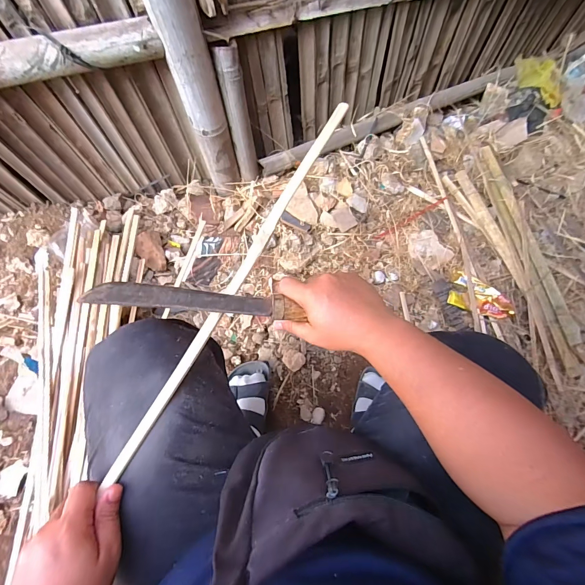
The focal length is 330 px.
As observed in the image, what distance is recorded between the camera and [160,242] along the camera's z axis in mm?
810

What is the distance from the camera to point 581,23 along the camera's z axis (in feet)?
3.400

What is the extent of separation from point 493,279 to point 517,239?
0.118 m

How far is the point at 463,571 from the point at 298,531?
17.9 cm

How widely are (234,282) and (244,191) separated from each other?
52.0 centimetres

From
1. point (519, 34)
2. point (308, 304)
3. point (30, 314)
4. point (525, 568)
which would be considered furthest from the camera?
point (519, 34)

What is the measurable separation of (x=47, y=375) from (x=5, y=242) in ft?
1.145

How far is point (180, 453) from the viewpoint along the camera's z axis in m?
0.373

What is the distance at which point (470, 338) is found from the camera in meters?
0.409

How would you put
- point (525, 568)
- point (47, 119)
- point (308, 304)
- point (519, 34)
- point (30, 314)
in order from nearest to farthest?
point (525, 568) → point (308, 304) → point (47, 119) → point (30, 314) → point (519, 34)

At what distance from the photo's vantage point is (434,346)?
334mm

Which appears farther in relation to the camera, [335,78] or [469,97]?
[469,97]

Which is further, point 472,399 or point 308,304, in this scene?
point 308,304

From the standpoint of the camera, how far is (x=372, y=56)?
78.5 centimetres

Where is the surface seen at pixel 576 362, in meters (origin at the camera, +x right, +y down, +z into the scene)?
(0.641, 0.158, 0.746)

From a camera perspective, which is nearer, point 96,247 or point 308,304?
point 308,304

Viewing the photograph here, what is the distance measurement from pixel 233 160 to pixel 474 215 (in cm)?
64.2

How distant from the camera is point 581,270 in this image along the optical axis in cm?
81.4

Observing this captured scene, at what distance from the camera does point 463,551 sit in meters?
0.310

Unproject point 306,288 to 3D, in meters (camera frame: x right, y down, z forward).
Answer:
(0.016, -0.004, 0.377)

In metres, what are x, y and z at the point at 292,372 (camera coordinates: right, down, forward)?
(-0.001, 0.190, 0.784)

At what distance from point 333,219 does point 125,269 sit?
20.28 inches

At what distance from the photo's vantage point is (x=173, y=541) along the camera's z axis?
13.66 inches
